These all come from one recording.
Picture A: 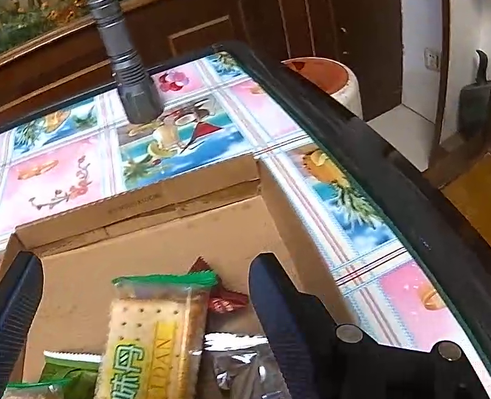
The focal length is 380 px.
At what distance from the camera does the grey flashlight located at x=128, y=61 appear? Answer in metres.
0.374

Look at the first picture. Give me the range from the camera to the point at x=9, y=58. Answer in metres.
0.938

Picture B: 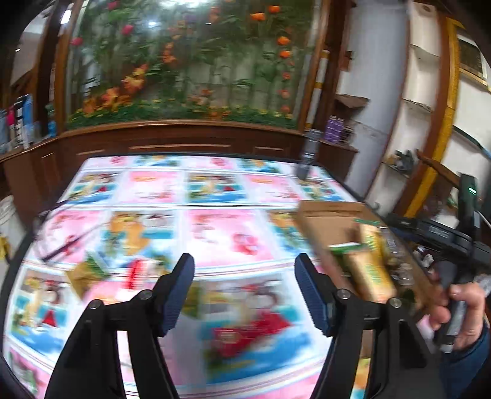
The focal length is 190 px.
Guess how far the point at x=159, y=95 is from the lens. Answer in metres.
0.962

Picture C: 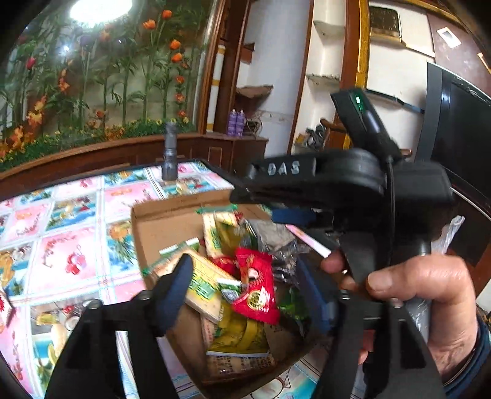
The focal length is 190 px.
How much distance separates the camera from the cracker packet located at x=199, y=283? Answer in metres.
0.161

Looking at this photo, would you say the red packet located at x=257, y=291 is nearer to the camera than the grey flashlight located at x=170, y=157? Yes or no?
yes

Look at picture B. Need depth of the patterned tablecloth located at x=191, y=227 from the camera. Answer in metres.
0.299

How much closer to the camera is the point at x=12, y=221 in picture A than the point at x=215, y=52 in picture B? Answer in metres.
0.587

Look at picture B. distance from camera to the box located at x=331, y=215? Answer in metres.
0.396

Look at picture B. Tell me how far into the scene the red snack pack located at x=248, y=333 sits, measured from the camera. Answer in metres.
0.175

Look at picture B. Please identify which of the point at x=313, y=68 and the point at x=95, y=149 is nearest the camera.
point at x=95, y=149

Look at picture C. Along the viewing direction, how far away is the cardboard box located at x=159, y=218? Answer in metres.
0.313

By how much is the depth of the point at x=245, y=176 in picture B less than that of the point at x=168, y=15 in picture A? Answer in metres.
0.620

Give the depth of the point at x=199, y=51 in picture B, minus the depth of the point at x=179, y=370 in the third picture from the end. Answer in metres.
0.697

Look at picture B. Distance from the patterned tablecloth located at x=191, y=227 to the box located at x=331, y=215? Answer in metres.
0.302

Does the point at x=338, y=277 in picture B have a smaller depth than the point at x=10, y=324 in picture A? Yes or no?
no

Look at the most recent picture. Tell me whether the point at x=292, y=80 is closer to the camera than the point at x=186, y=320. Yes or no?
no

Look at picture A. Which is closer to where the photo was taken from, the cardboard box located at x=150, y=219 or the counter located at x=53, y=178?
cardboard box

